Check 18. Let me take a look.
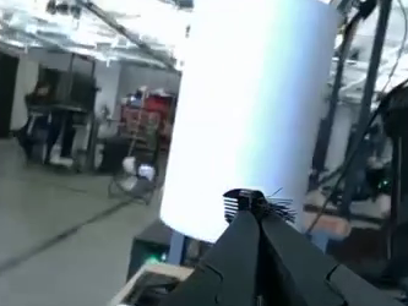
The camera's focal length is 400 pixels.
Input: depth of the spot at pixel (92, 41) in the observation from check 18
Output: It's 466 cm away.
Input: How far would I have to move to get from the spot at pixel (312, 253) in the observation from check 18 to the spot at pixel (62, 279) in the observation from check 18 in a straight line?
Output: About 273 cm, straight-line.
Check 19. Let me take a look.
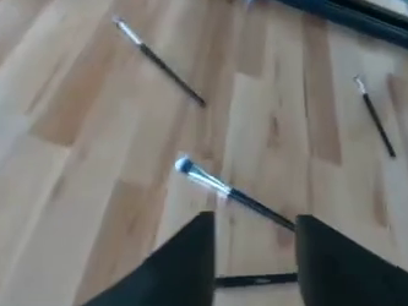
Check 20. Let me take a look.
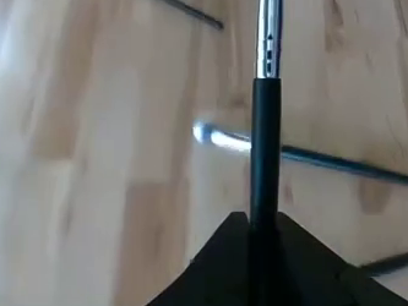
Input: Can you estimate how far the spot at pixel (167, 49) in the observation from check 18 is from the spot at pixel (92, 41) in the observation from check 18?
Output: Estimated: 86 cm.
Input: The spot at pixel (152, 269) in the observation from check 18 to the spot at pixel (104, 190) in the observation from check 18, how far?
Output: It's about 441 cm.
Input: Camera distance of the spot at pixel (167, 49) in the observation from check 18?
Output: I'd say 465 cm.
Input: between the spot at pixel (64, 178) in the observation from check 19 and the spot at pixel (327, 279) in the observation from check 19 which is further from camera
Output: Farther: the spot at pixel (64, 178) in the observation from check 19
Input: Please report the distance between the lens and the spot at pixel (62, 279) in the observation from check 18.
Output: 253 cm, roughly.
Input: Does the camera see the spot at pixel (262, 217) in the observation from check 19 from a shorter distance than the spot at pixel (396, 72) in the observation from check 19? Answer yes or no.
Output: Yes
